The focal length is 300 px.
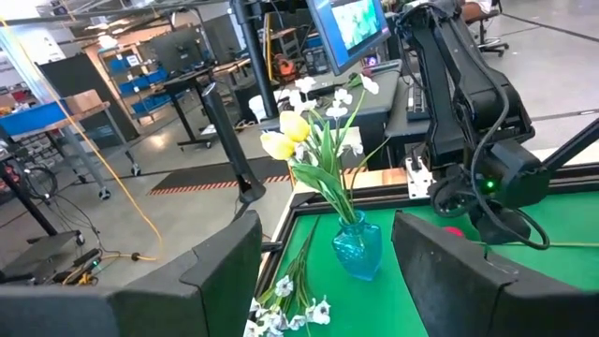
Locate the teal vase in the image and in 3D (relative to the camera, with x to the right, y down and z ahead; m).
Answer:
[357, 248], at (0.090, 0.127, 0.499)

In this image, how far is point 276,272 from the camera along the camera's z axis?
613mm

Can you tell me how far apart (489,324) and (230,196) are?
2.825 meters

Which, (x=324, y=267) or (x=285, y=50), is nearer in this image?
(x=324, y=267)

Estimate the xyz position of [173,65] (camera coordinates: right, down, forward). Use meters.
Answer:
(-1.580, -1.294, 3.706)

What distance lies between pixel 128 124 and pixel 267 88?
16.006ft

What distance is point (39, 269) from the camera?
2513 millimetres

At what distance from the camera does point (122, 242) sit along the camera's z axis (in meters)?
2.598

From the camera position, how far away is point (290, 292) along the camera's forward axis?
1.733ft

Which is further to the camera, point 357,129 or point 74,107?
point 74,107

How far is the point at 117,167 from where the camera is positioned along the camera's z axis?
4345 mm

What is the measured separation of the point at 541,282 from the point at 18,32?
6.074 metres

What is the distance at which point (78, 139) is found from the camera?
3559mm

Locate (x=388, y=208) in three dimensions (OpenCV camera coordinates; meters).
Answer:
(0.198, 0.085, 0.693)

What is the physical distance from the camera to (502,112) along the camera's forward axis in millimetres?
404

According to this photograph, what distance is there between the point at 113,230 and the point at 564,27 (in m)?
6.031

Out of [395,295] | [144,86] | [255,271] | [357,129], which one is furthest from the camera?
[144,86]

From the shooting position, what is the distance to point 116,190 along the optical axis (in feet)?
12.222
